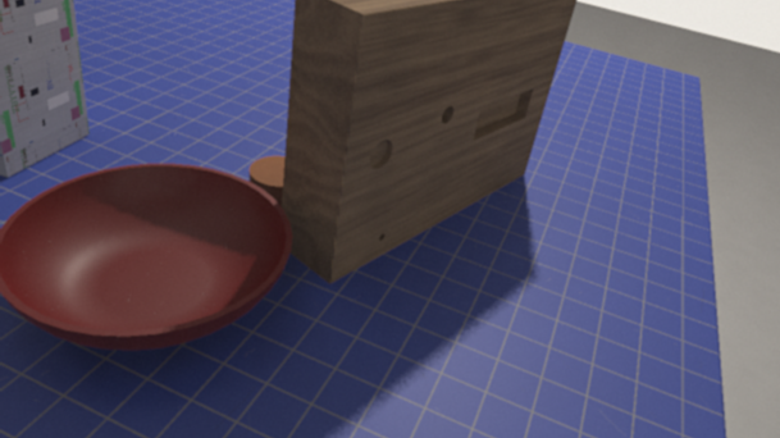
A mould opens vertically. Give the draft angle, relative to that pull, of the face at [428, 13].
0°

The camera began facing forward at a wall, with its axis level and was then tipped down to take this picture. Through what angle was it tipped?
35°

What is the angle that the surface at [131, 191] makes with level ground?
58°

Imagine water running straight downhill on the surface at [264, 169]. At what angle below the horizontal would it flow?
0°

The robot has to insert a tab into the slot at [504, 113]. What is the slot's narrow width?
2 cm

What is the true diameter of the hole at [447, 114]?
1 cm

